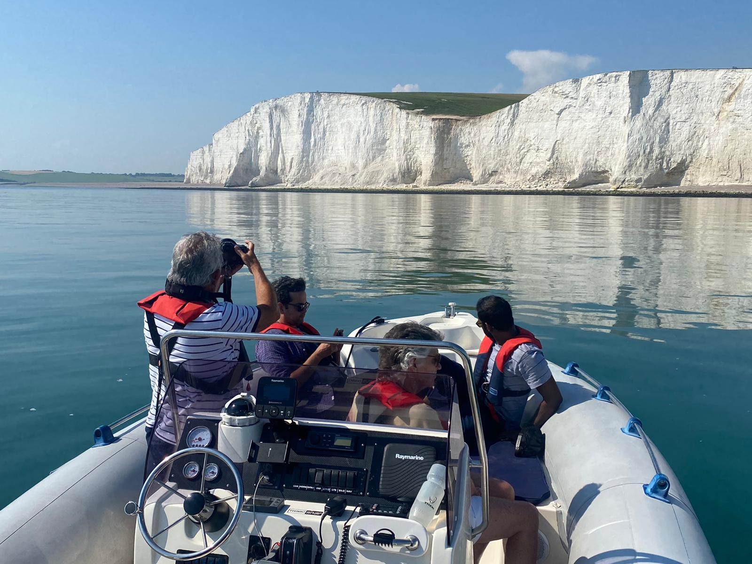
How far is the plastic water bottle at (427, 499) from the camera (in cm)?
184.2
